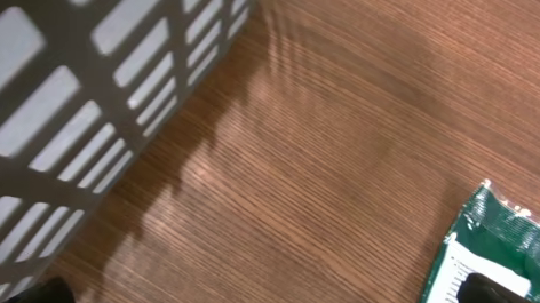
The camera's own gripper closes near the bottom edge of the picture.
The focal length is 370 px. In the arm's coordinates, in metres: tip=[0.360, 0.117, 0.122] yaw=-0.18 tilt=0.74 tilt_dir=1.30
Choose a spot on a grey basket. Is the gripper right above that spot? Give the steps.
Grey basket: pixel (63, 49)
Spot straight below the gripper: (247, 282)
Error right in the picture ≈ -0.050 m
Error up in the picture ≈ 0.055 m
Picture right, in the arm's axes = (cos(yaw), sin(yaw)) = (cos(-0.18), sin(-0.18)) = (0.984, -0.179)
Picture up, in the arm's axes = (-sin(yaw), cos(yaw)) = (0.179, 0.984)
Move = error right · picture right + error up · picture up = -0.050 · (0.984, -0.179) + 0.055 · (0.179, 0.984) = (-0.039, 0.063) m
Goal = tip + move = (0.360, 0.117) + (-0.039, 0.063) = (0.321, 0.180) m
Distance to move = √((-0.039)² + 0.063²) = 0.074 m
Lined up (within 0.02 m)? 0.074 ≥ 0.02, so no
